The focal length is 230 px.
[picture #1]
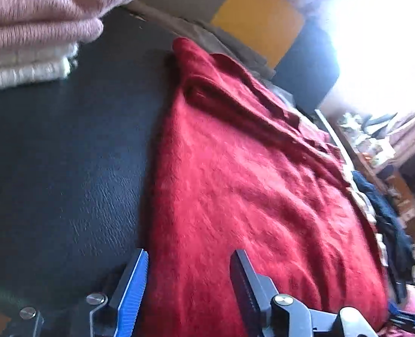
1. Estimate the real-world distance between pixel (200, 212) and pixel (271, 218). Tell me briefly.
roughly 8 cm
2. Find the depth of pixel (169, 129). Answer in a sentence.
I'd estimate 22 cm.
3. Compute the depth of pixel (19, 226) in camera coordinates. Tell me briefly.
Close to 10 cm.
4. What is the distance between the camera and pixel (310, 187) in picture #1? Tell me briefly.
Maybe 31 cm.
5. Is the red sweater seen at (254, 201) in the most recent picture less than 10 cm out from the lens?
no
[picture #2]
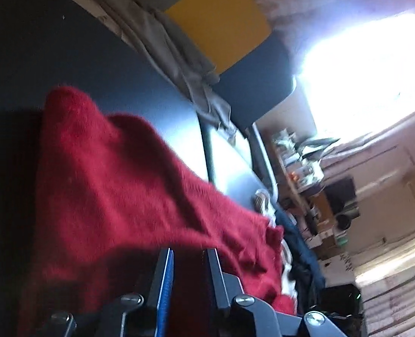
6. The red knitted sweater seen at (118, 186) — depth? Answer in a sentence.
It's about 17 cm away.
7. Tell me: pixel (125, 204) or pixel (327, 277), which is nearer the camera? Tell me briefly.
Closer: pixel (125, 204)
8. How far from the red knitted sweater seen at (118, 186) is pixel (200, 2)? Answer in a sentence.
It's about 89 cm.
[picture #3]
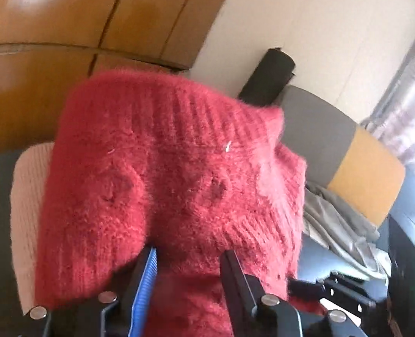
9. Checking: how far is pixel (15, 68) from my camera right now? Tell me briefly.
Maybe 37 cm.
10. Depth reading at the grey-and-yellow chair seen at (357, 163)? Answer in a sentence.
The grey-and-yellow chair seen at (357, 163) sits about 93 cm away.
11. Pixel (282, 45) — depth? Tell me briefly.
111 cm.
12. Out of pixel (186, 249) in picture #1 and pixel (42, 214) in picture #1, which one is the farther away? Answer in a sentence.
Pixel (186, 249) in picture #1, it's more distant.
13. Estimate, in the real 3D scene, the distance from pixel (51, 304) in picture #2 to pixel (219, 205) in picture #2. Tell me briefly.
22 cm
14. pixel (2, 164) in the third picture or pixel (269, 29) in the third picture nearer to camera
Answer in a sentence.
Pixel (2, 164) in the third picture is in front.
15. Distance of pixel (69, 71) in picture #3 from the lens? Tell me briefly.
Maybe 55 cm.
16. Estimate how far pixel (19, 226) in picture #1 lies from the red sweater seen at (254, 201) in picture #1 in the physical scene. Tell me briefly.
~20 cm
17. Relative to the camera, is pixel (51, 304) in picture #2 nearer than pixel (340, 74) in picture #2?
yes
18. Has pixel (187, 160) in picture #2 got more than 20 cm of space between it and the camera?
yes
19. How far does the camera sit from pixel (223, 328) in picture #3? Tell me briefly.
Close to 10 cm.
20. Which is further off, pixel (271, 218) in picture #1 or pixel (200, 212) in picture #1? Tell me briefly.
pixel (271, 218) in picture #1
